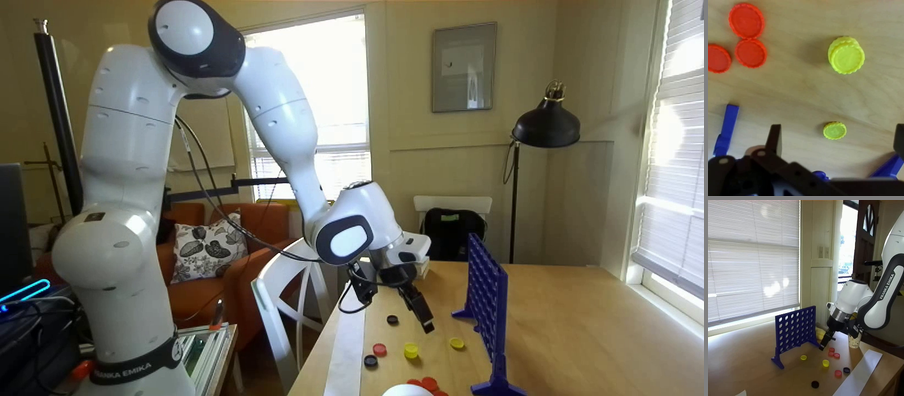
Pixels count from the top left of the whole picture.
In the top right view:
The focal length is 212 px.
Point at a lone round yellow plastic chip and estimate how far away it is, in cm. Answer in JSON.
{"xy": [834, 130], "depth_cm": 29.5}
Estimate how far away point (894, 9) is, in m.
0.190
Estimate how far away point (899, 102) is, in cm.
26.5
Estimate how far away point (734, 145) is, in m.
0.331
